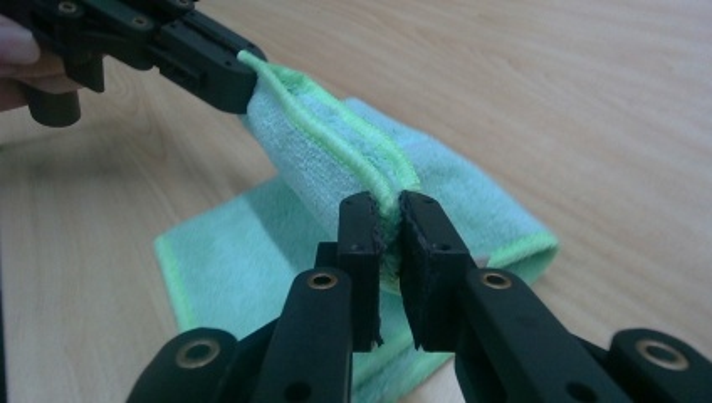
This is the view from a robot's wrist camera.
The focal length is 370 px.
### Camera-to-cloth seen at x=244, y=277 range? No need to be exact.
169 mm

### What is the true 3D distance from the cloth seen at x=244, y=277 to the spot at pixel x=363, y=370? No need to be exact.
74 mm

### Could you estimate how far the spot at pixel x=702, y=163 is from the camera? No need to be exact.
178 mm

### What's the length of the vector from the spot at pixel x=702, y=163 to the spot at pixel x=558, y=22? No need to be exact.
174 mm

